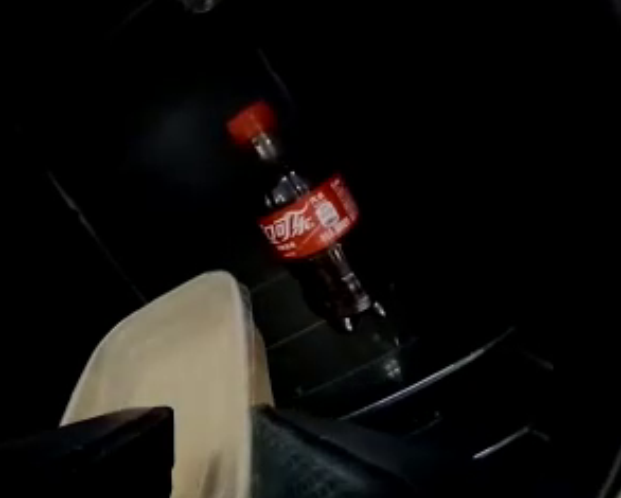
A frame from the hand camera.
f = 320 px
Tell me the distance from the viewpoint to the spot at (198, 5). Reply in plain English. The spot at (198, 5) has a depth from the camera of 208 millimetres.
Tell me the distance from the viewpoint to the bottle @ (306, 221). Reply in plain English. The bottle @ (306, 221) has a depth from the camera of 189 millimetres.
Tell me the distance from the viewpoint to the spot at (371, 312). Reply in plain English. The spot at (371, 312) has a depth from the camera of 233 millimetres.
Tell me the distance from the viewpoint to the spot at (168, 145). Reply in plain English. The spot at (168, 145) has a depth from the camera of 327 millimetres.
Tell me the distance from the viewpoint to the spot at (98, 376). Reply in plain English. The spot at (98, 376) has a depth from the camera of 155 millimetres.
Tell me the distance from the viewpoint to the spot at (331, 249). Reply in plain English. The spot at (331, 249) has a depth from the camera of 197 millimetres.
